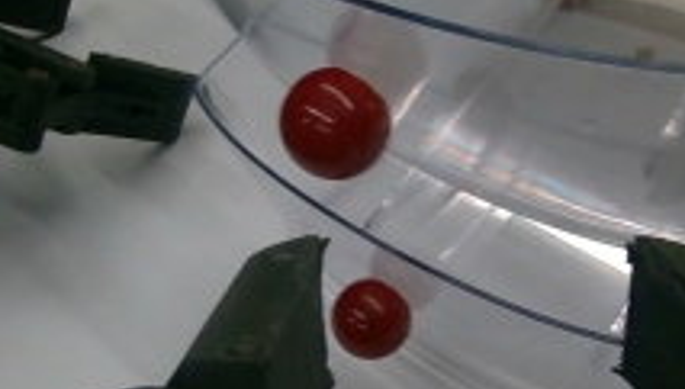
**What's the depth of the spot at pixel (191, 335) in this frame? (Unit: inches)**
Roughly 7.9 in from the viewpoint.

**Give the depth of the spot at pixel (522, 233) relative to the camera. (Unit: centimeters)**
It's about 20.0 cm away.

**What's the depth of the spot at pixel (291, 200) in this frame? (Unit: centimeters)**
Maybe 22.6 cm.

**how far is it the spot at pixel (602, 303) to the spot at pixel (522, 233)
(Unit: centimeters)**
About 3.2 cm.

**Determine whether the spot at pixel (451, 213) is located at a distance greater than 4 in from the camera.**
Yes

